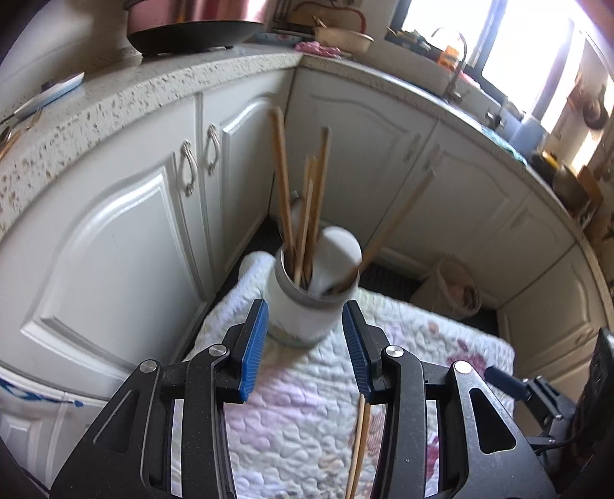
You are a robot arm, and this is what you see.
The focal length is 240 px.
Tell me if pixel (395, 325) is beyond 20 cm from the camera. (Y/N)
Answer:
Y.
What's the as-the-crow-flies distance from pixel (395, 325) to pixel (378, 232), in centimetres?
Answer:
About 65.6 cm, straight-line.
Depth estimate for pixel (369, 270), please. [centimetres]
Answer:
The camera is 105.8 cm from pixel (369, 270).
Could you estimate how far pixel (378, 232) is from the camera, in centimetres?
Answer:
It's about 94.5 cm away.
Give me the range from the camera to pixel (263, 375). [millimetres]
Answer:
About 263 mm from the camera.
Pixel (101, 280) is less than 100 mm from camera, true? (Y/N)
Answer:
N.
